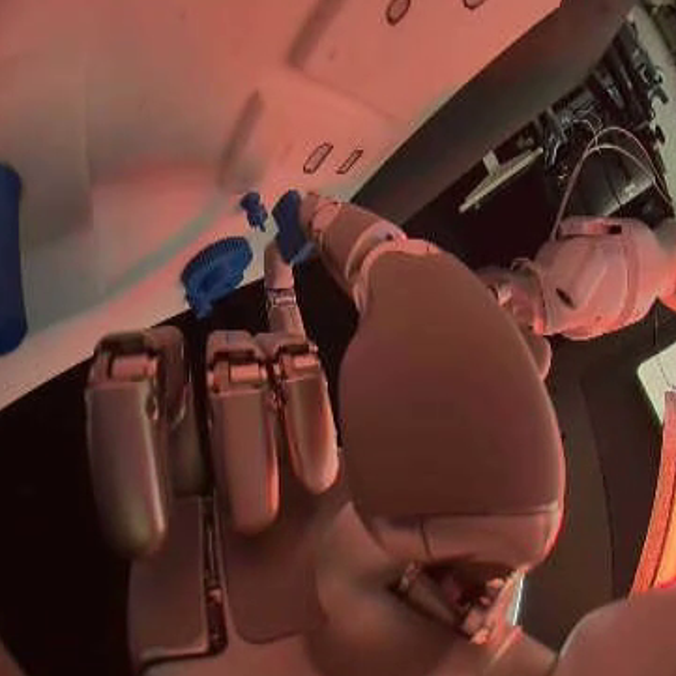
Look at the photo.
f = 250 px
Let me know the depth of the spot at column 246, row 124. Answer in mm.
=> I'd estimate 87 millimetres.
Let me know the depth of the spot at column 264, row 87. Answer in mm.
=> I'd estimate 77 millimetres.
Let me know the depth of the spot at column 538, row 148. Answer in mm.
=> I'd estimate 890 millimetres.
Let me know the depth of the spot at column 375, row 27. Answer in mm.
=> I'd estimate 67 millimetres.
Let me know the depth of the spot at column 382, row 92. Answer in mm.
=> I'd estimate 112 millimetres.
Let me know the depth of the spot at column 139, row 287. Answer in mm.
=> I'd estimate 140 millimetres.
